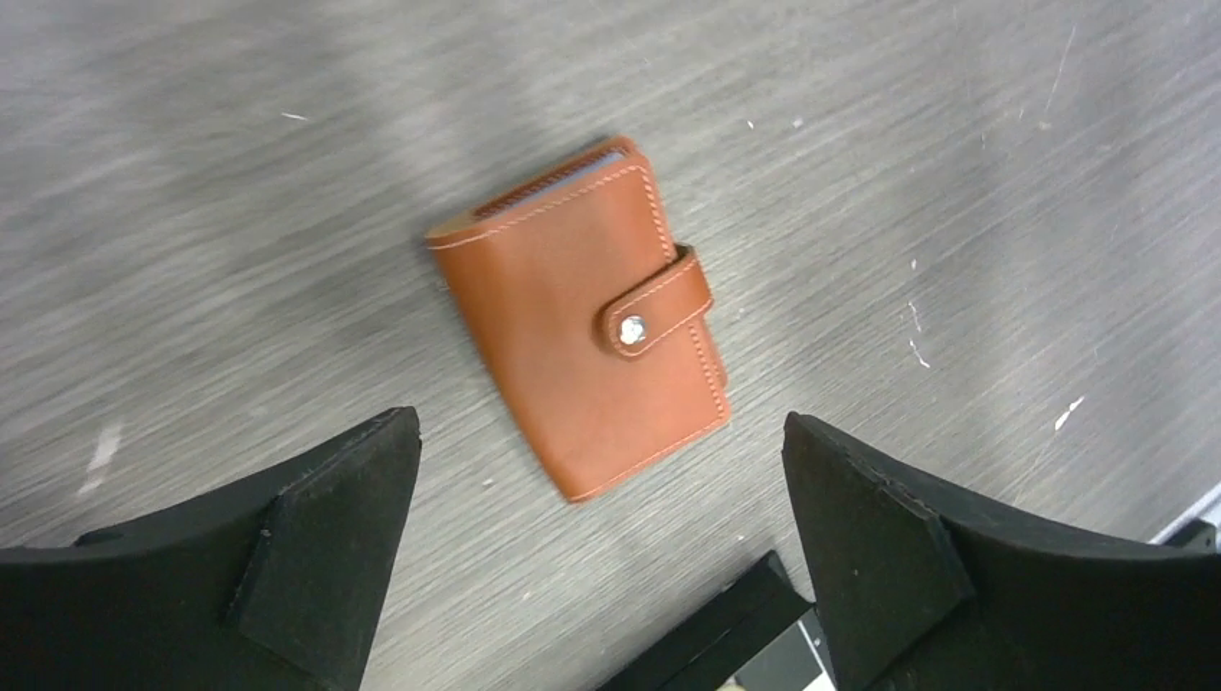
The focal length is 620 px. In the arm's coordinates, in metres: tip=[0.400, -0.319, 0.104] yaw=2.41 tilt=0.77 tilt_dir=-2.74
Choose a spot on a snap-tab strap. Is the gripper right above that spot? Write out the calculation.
Snap-tab strap: pixel (667, 301)
Going straight down, the gripper lands at: (533, 373)
Gap right in the picture ≈ 0.046 m
Gap up in the picture ≈ 0.022 m
Picture right, in the arm's axes = (cos(yaw), sin(yaw)) = (cos(2.41), sin(2.41)) = (-0.744, 0.668)
Picture up, in the arm's axes = (-sin(yaw), cos(yaw)) = (-0.668, -0.744)
Move = gap right * picture right + gap up * picture up = 0.046 * (-0.744, 0.668) + 0.022 * (-0.668, -0.744) = (-0.049, 0.014) m
New position = tip + move = (0.400, -0.319) + (-0.049, 0.014) = (0.351, -0.305) m
Length of the move = sqrt((-0.049)^2 + 0.014^2) = 0.051 m
Lined up (within 0.02 m)? 0.051 >= 0.02, so no
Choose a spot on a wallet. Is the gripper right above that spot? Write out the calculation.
Wallet: pixel (578, 288)
Going straight down, the gripper lands at: (533, 373)
Gap right in the picture ≈ 0.015 m
Gap up in the picture ≈ 0.027 m
Picture right, in the arm's axes = (cos(yaw), sin(yaw)) = (cos(2.41), sin(2.41)) = (-0.744, 0.668)
Picture up, in the arm's axes = (-sin(yaw), cos(yaw)) = (-0.668, -0.744)
Move = gap right * picture right + gap up * picture up = 0.015 * (-0.744, 0.668) + 0.027 * (-0.668, -0.744) = (-0.029, -0.010) m
New position = tip + move = (0.400, -0.319) + (-0.029, -0.010) = (0.371, -0.329) m
Length of the move = sqrt((-0.029)^2 + (-0.010)^2) = 0.031 m
Lined up (within 0.02 m)? 0.031 >= 0.02, so no
